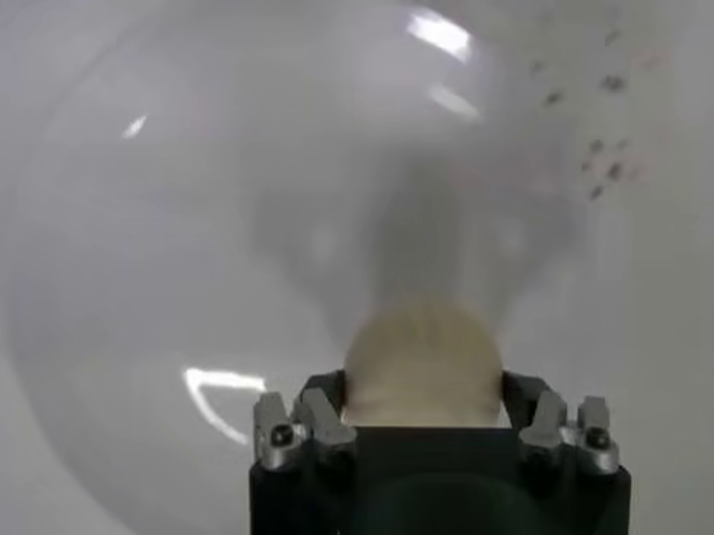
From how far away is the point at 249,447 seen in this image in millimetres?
282

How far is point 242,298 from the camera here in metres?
0.28

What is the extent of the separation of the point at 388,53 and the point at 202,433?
0.24 metres

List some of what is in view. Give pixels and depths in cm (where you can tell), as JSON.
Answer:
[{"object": "plate", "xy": [150, 262], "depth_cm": 27.9}, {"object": "bun", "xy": [423, 362]}]

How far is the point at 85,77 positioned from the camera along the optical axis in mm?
279

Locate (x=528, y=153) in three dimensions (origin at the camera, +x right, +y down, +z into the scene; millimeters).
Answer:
(105, -70, 282)

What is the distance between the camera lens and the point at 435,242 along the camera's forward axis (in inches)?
11.17

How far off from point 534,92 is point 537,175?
51 millimetres

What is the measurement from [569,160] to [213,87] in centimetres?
21.4

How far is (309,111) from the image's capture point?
0.28 metres

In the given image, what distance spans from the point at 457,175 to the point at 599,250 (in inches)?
4.02

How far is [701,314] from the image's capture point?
0.29 meters

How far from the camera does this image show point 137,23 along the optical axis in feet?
0.92

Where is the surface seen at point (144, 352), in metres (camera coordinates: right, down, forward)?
(-0.119, 0.048, 0.280)

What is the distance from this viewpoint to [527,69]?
283mm
